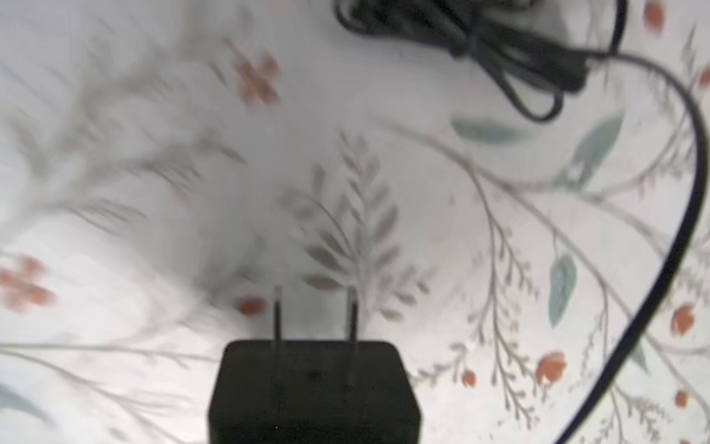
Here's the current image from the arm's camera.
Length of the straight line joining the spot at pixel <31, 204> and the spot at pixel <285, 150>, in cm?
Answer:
The straight-line distance between the spot at pixel <31, 204> and the spot at pixel <285, 150> is 6.4 cm.
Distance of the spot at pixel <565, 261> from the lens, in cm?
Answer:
Measured from the camera, the spot at pixel <565, 261> is 15.8 cm away.
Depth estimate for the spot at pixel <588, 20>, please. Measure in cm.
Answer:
The spot at pixel <588, 20> has a depth from the camera of 14.4 cm.
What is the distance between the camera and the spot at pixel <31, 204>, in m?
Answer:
The camera is separated from the spot at pixel <31, 204> by 0.107 m.
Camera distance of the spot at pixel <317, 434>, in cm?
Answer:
From the viewpoint of this photo, the spot at pixel <317, 434> is 7.2 cm away.
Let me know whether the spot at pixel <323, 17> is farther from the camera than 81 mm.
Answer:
Yes.
